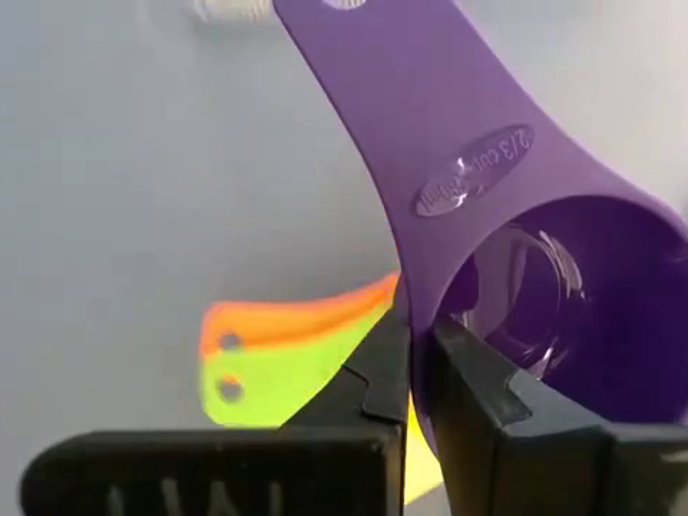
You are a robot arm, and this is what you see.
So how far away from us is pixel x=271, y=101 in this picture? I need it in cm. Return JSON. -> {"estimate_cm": 24.8}
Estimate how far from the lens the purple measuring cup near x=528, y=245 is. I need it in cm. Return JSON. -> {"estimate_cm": 12.7}
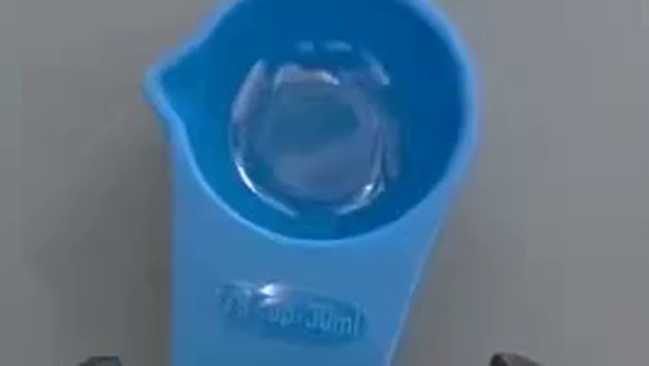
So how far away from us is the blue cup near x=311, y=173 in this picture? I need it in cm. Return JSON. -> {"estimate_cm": 13.8}
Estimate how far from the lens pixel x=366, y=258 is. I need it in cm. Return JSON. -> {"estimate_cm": 12.8}
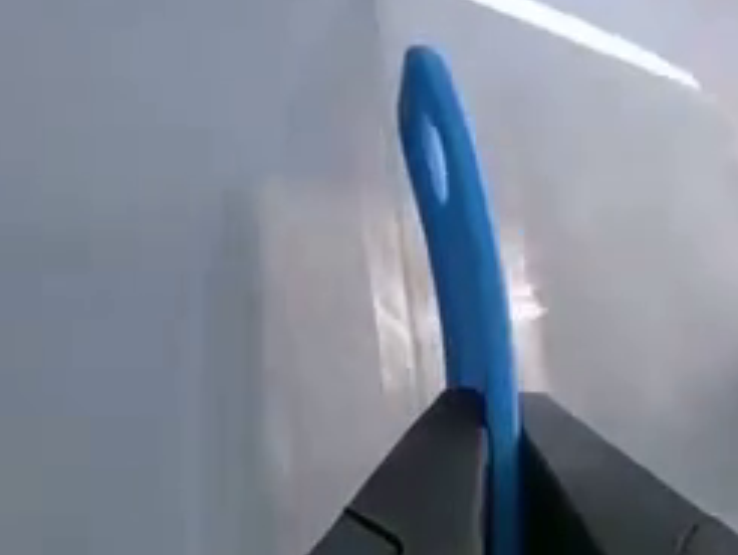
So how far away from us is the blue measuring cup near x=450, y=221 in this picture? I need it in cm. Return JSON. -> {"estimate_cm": 10.6}
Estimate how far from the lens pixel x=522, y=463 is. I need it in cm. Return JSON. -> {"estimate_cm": 9.2}
